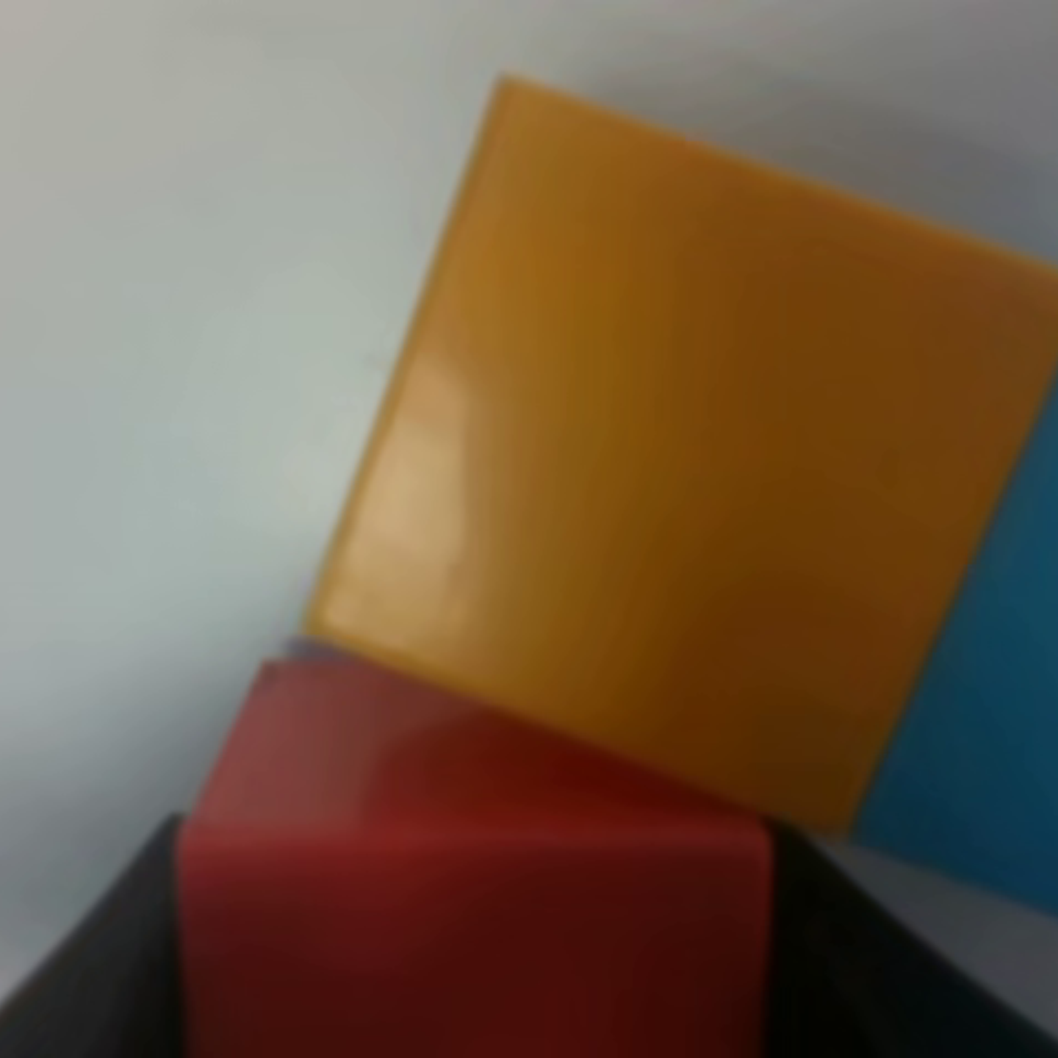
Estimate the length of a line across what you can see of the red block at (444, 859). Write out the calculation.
Real span ≈ 4.4 cm
Edge pixels: (179, 859), (770, 859)
Span in pixels = 770 - 179 = 591 px
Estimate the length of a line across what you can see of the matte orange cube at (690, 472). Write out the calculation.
Real span ≈ 4.3 cm
Edge pixels: (594, 740), (797, 179)
Span in pixels = √((797 - 594)² + (740 - 179)²) = 597 px
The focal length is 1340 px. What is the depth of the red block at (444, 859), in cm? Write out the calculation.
Depth = focal length × real span / span in pixels = 1340 × 4.4 / 591 = 10.0 cm
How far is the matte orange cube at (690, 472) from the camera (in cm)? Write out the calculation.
Depth = focal length × real span / span in pixels = 1340 × 4.3 / 597 = 9.7 cm
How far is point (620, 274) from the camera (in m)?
0.097
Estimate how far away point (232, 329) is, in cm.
14.5
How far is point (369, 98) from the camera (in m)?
0.140
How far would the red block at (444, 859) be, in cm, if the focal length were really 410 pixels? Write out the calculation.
Depth = focal length × real span / span in pixels = 410 × 4.4 / 591 = 3.1 cm
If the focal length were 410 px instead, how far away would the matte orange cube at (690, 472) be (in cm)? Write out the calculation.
Depth = focal length × real span / span in pixels = 410 × 4.3 / 597 = 3.0 cm
